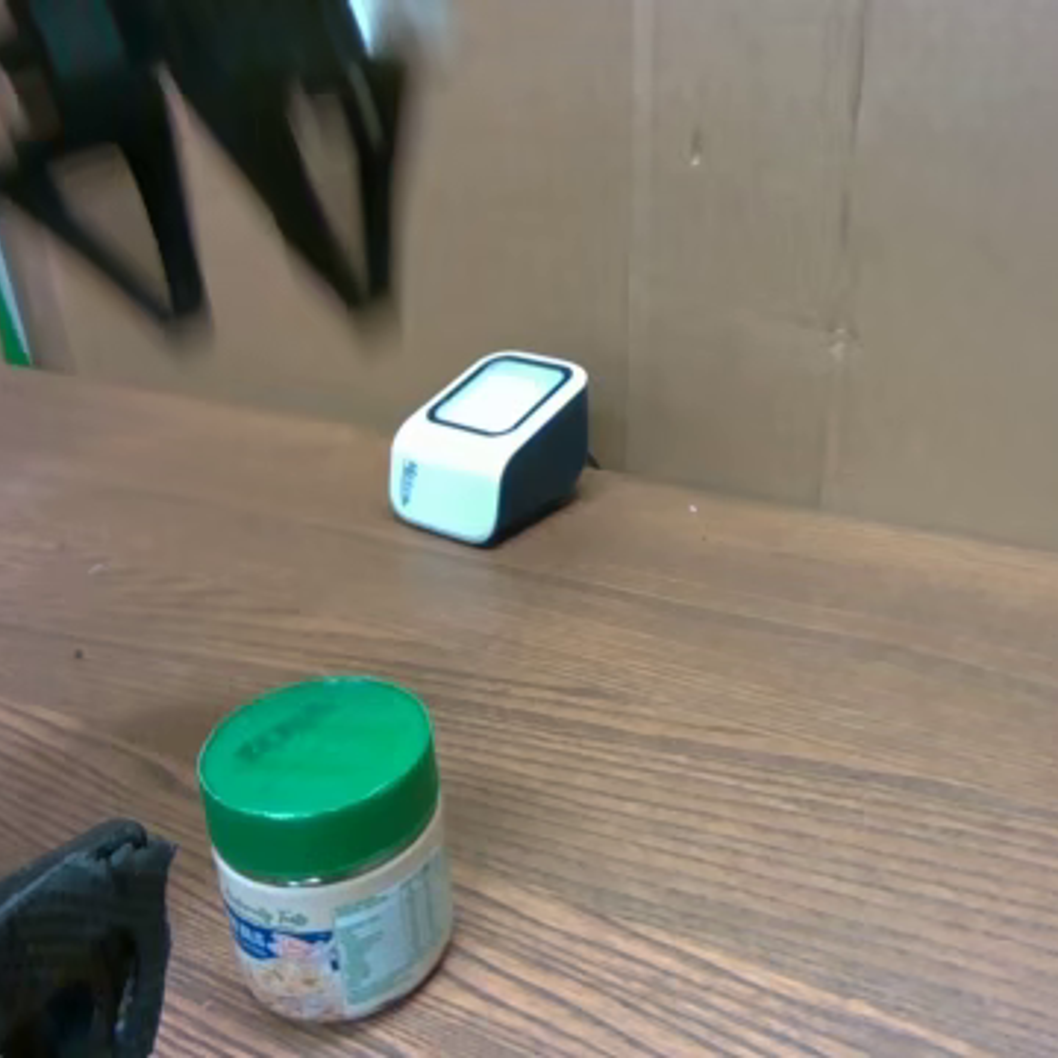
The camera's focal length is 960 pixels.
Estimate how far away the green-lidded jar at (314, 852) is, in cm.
25.8
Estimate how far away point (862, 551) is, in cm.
59.3
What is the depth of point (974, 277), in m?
0.559
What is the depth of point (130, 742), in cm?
40.6
